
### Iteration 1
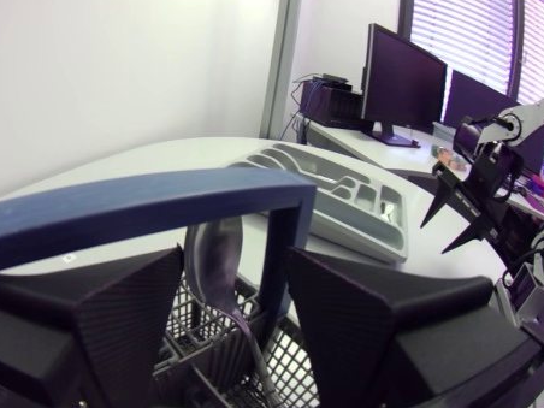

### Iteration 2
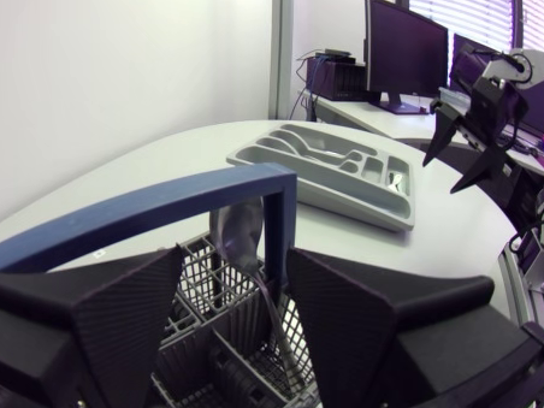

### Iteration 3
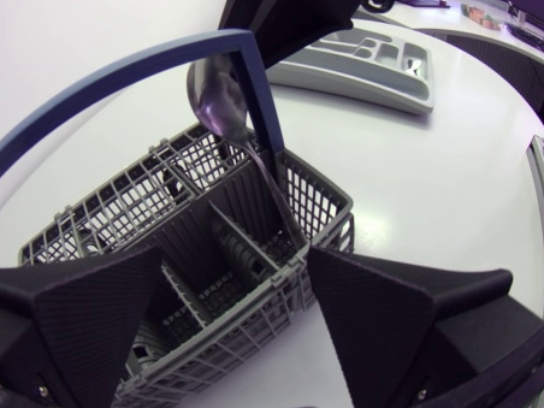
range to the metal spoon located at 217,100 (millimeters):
148
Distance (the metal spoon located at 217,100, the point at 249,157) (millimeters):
48
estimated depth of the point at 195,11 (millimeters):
698
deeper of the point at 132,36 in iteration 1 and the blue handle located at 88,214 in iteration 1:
point at 132,36 in iteration 1
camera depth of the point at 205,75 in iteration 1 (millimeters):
836
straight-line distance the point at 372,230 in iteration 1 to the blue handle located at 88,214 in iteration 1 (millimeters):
483
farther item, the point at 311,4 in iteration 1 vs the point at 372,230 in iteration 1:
point at 311,4 in iteration 1
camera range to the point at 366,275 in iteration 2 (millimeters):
67
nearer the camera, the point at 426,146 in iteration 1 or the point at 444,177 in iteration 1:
point at 444,177 in iteration 1
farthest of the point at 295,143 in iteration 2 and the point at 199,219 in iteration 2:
point at 295,143 in iteration 2
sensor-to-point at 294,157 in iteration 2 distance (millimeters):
531
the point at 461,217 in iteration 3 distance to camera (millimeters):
268
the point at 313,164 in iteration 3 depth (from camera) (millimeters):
342
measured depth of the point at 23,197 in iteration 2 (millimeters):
400
